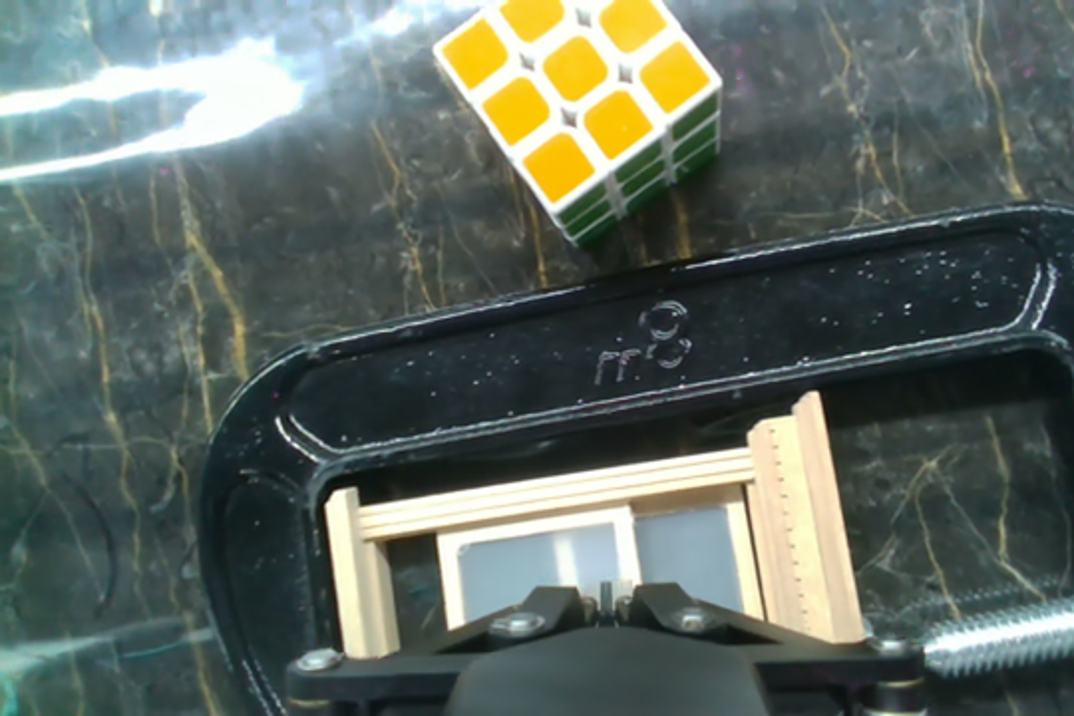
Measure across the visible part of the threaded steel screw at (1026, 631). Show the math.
Actual span ≈ 1.5 cm
Opposite edges: (1022, 607), (1032, 663)
Span in pixels = √((1032 - 1022)² + (663 - 607)²) = 57 px
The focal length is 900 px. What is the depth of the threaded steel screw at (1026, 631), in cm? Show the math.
Depth = focal length · actual span / span in pixels = 900 · 1.5 / 57 = 23.7 cm
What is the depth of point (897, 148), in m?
0.273
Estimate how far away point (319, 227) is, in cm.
28.8
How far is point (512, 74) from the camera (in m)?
0.229
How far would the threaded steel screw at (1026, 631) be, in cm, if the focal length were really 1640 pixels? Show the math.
Depth = focal length · actual span / span in pixels = 1640 · 1.5 / 57 = 43.2 cm
